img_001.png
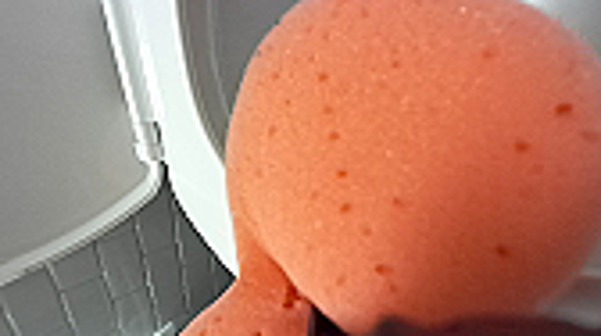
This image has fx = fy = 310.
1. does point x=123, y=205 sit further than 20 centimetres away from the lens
yes
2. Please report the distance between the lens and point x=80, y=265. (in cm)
59.4 centimetres
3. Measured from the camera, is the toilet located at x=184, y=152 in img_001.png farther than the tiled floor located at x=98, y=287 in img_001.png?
no
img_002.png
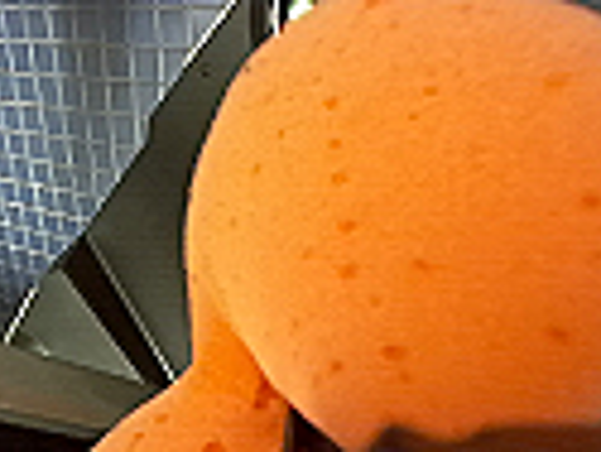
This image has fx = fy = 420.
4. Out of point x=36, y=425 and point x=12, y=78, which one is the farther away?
point x=12, y=78
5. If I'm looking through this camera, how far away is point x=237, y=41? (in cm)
28.2 centimetres
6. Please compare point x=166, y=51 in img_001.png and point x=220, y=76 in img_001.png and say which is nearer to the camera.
point x=166, y=51 in img_001.png
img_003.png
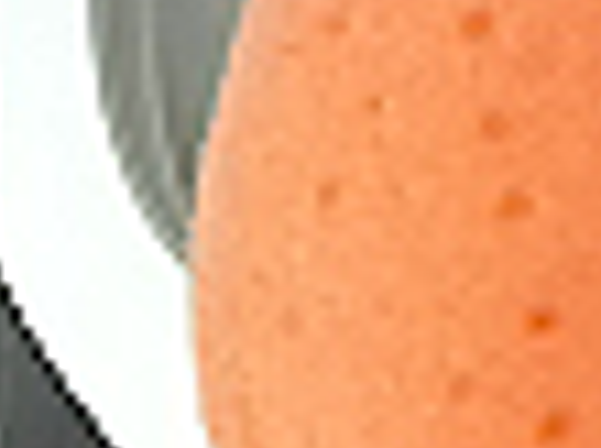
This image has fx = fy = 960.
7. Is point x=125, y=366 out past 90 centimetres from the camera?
no
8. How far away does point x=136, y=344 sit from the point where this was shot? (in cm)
36.2 centimetres
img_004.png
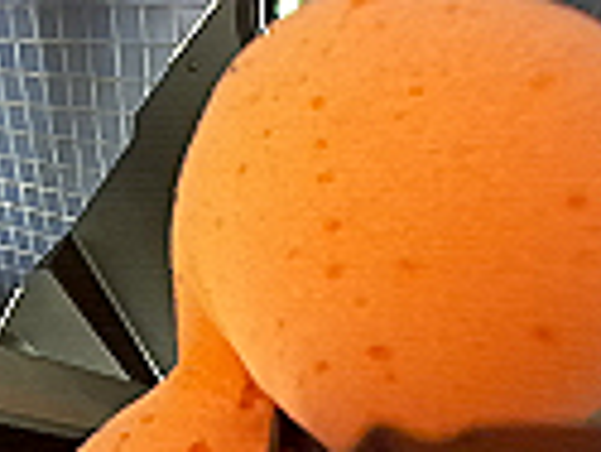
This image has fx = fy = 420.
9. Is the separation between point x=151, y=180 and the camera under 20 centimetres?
no
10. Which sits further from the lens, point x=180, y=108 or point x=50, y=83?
point x=50, y=83
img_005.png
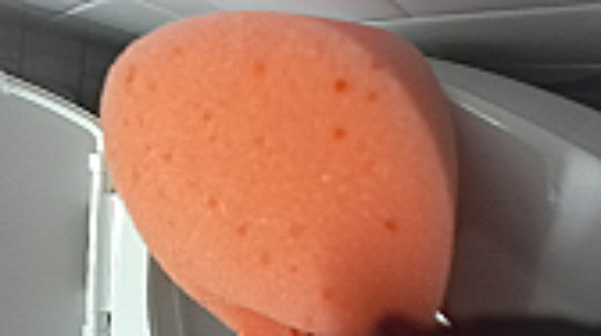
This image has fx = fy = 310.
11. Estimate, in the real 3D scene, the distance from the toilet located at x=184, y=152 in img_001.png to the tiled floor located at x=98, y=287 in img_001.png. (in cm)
52.9 centimetres
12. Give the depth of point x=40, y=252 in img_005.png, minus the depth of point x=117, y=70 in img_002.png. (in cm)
-32.1 centimetres
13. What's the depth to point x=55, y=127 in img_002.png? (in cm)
71.2 centimetres
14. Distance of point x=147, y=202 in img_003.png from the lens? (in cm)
36.7 centimetres
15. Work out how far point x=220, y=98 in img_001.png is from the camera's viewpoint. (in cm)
28.3 centimetres
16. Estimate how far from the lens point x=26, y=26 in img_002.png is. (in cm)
65.7 centimetres
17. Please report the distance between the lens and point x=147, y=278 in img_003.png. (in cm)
35.7 centimetres
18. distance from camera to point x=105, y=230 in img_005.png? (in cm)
31.8 centimetres
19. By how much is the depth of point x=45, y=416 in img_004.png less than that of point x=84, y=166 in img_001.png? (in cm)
6.5 centimetres
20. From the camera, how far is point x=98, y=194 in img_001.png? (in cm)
30.3 centimetres
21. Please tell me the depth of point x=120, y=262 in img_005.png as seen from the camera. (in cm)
31.4 centimetres
